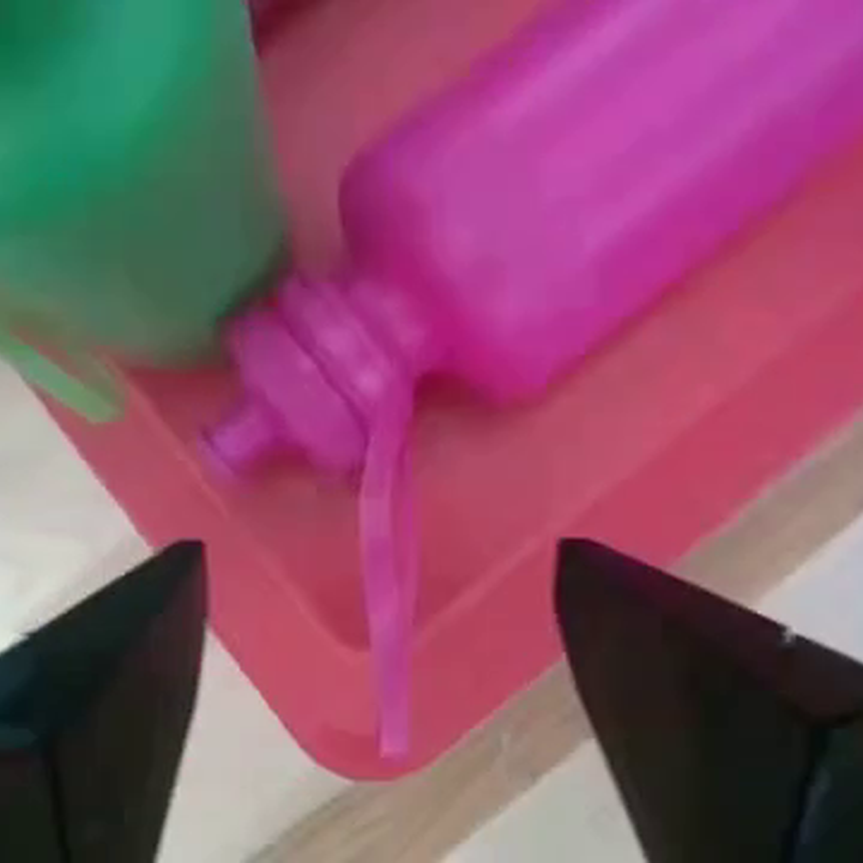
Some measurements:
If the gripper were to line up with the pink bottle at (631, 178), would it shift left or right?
Right!
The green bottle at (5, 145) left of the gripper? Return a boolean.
true
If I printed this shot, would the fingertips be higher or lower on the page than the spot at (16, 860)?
The fingertips are higher in the shot.
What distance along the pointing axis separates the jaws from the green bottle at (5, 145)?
I'd say 11 mm.
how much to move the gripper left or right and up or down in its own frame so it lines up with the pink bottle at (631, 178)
To center the pink bottle at (631, 178) on the tool axis, the gripper moves 59 mm to the right and 51 mm up.
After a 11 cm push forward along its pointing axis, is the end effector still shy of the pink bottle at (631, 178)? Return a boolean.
false
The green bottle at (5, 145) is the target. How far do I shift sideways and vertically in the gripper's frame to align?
Go 51 mm to the left and 57 mm up.
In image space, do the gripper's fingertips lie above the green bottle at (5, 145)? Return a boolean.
False.
